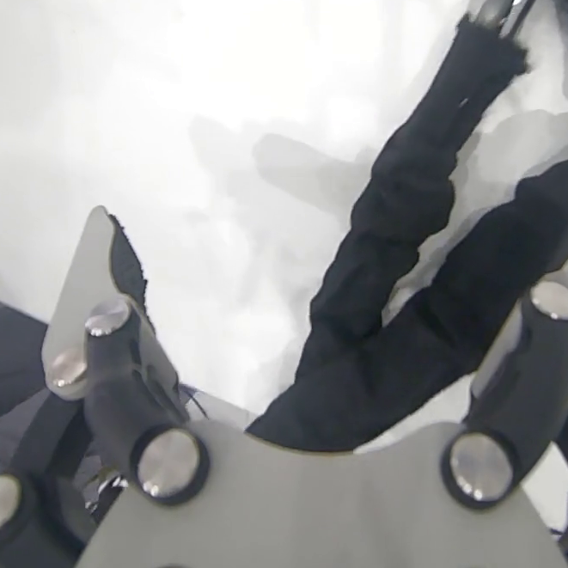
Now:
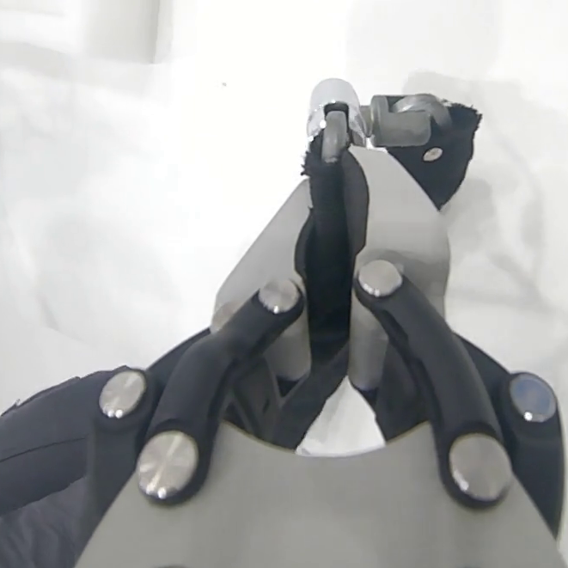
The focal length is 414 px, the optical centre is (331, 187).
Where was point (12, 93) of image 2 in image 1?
out of view
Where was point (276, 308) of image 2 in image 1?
moved
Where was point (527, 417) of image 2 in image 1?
on the gripper
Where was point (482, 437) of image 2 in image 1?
on the gripper
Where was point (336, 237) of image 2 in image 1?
moved
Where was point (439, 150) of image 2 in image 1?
moved
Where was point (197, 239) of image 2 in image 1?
[265, 208]
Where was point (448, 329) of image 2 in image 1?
moved
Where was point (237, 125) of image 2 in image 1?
[369, 24]
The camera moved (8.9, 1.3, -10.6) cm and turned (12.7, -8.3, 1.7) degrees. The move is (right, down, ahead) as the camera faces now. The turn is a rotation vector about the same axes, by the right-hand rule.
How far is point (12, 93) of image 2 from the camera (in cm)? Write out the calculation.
Match in image 1: out of view, so can't triangulate
Estimated depth ≈ 35.7 cm
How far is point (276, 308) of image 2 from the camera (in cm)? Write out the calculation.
Match in image 1: it moved, so can't triangulate
Estimated depth ≈ 8.2 cm
